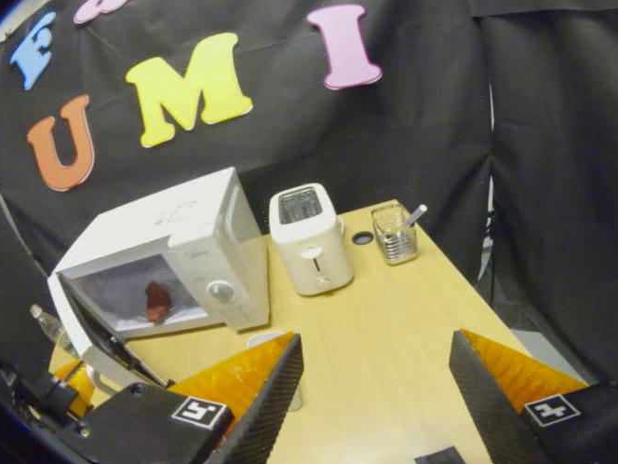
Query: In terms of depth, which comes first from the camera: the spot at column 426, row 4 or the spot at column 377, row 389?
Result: The spot at column 377, row 389 is closer to the camera.
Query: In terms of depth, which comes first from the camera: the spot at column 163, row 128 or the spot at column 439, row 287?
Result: The spot at column 439, row 287 is closer to the camera.
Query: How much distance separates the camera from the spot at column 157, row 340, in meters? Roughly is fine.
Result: That's 0.57 metres.
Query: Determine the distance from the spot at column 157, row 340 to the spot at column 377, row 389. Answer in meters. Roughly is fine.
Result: It's about 0.49 metres.
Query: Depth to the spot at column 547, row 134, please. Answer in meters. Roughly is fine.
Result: Close to 0.57 metres.
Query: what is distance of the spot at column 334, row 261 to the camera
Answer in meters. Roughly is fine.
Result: The depth is 0.55 metres.
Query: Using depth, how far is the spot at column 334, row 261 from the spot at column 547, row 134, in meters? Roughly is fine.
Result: That's roughly 0.70 metres.
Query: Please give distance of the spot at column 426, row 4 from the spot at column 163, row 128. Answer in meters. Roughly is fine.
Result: Straight line: 0.91 metres.
